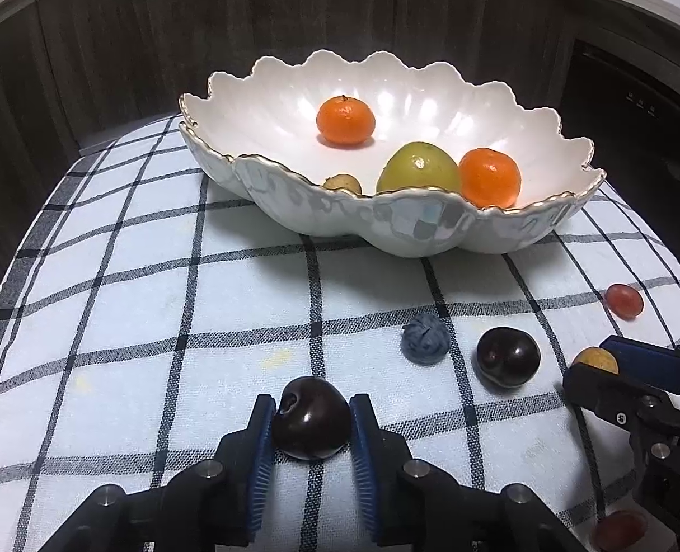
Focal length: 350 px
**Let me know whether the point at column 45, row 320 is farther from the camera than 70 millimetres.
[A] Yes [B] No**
[A] Yes

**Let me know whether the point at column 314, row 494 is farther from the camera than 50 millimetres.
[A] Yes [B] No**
[A] Yes

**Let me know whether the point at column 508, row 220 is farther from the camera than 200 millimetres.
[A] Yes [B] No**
[B] No

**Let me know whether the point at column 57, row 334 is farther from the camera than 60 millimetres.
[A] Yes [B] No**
[A] Yes

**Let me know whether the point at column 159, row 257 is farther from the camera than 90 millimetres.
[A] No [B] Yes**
[B] Yes

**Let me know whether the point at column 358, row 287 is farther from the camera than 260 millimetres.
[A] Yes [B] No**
[B] No

